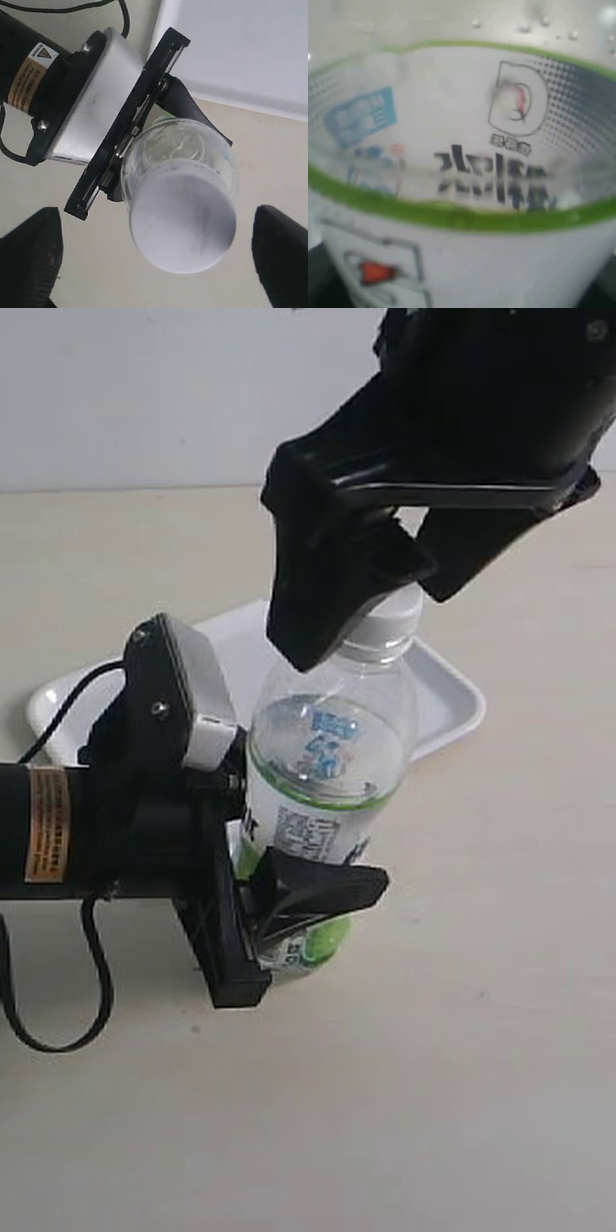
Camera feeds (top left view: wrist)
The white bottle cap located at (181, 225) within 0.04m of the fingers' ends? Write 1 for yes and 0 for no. 1
